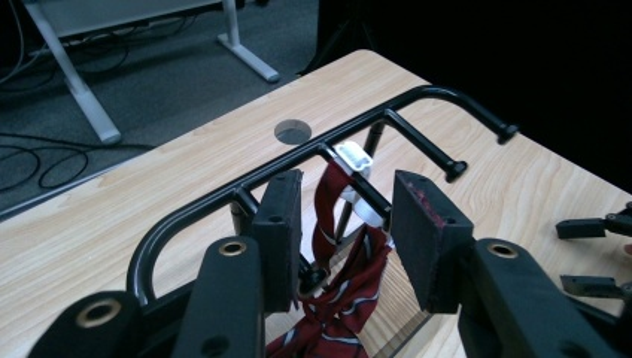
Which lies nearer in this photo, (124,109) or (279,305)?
(279,305)

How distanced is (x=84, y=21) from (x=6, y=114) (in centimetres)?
49.0

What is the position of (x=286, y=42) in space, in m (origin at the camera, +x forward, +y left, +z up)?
(1.818, 0.165, 0.770)

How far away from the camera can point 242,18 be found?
1.955 metres

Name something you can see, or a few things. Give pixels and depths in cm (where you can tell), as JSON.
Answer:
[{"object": "tie", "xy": [328, 203]}, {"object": "bar", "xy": [225, 196], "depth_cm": 12.8}, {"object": "white clip", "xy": [354, 158], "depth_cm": 13.8}]

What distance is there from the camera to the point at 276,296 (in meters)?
0.078

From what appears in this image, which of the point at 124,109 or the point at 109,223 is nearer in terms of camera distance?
the point at 109,223

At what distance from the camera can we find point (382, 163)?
405 millimetres

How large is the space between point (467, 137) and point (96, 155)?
1.268 meters

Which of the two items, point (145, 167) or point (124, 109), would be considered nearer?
point (145, 167)

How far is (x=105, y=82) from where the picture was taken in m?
1.456

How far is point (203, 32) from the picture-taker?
5.904 ft

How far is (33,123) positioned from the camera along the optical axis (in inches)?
50.35

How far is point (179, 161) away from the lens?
1.250ft

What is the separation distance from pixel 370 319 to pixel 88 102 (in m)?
1.477

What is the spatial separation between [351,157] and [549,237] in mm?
333

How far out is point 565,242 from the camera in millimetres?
352

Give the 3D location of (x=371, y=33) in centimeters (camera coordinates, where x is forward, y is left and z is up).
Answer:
(143.3, -24.7, 64.8)
